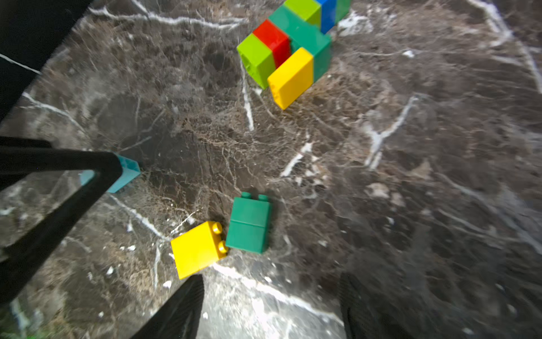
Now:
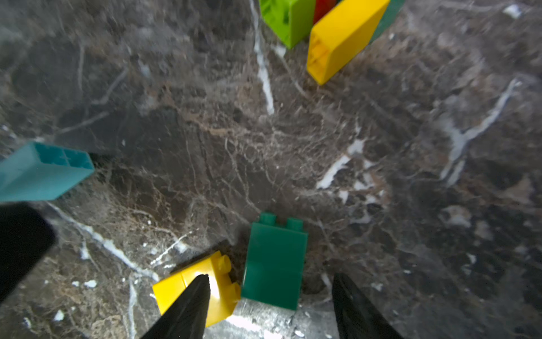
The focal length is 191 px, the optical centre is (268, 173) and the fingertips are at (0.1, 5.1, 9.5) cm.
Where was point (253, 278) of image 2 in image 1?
[232, 233]
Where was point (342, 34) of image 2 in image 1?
[286, 78]
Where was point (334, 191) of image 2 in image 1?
[292, 178]
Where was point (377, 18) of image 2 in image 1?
[309, 66]
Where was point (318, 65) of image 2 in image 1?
[278, 98]
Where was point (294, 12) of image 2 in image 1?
[260, 68]
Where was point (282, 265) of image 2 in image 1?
[252, 223]
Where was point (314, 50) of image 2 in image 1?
[274, 89]
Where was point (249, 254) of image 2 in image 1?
[231, 218]
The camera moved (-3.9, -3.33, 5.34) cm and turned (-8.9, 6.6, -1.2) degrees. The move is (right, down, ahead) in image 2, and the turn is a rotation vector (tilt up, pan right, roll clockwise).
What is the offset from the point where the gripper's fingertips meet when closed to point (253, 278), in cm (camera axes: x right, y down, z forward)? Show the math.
In image 1: (232, 233)
Lens distortion: small
Without the rotation = (232, 233) rotated by (8.9, -6.6, 1.2) degrees = (209, 202)
Parallax in y = 202 − 278 = -76 px
Pixels from centre = 202 − 173 = 29 px
Depth = (focal length × move down − pixels from centre × move ahead) / parallax = (191 × (-3.33) − 29 × 5.34) / (-76) = (-636.03 − 154.86) / (-76) = -790.89 / (-76) = 10.4 cm
Right of the camera ≈ -0.8 cm
Down from the camera ≈ 5.3 cm
From the fingertips = (right, down, depth) − fingertips = (-0.8, 5.3, 10.4) − (0.1, 5.1, 9.5) = (-0.9, 0.2, 0.9) cm
Between the fingers? maybe
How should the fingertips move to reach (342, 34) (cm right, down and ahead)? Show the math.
In image 1: (286, 78)
Lens distortion: small
Without the rotation = (286, 78) rotated by (8.9, -6.6, 1.2) degrees = (267, 38)
Parallax in x = 267 − 342 = -75 px
Pixels from centre = 267 − 268 = -1 px
Depth = (focal length × move right − pixels from centre × move ahead) / parallax = (191 × (-3.9) − (-1) × 5.34) / (-75) = (-744.9 − (-5.34)) / (-75) = -739.56 / (-75) = 9.9 cm
Right of the camera ≈ 3.9 cm
Down from the camera ≈ -6.7 cm
From the fingertips = (right, down, depth) − fingertips = (3.9, -6.7, 9.9) − (0.1, 5.1, 9.5) = (3.8, -11.8, 0.4) cm
Between the fingers? no
